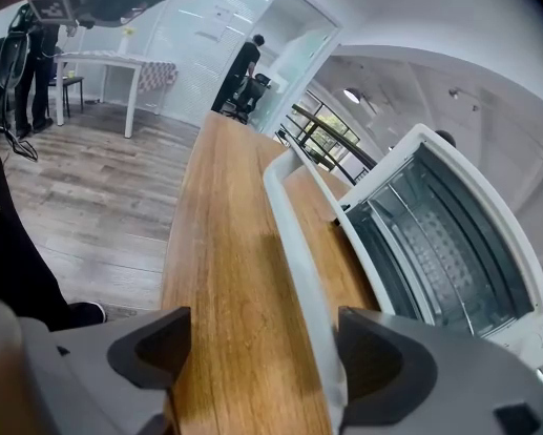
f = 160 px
Prompt: Let me know the depth of pixel [277, 356]. Report lengths in meters.
Response: 0.12 m.

Prompt: Going by depth from the camera, is pixel [145, 111] the nearer one relative to pixel [145, 272]? Write 1 for yes and 0 for no.
Response: 0

Prompt: Which has the larger distance to the camera, pixel [196, 104] or pixel [326, 142]?
Response: Pixel [326, 142].

Prompt: Tell me the distance between the camera and pixel [340, 148]. Report lengths in meters.
Response: 6.30 m.

Prompt: Next, the distance between pixel [229, 261] and pixel [145, 272]. Report lengths in meters.
Response: 0.83 m.

Prompt: Distance from camera to pixel [229, 261]: does it exceed 0.13 m? Write 1 for yes and 0 for no.
Response: 1

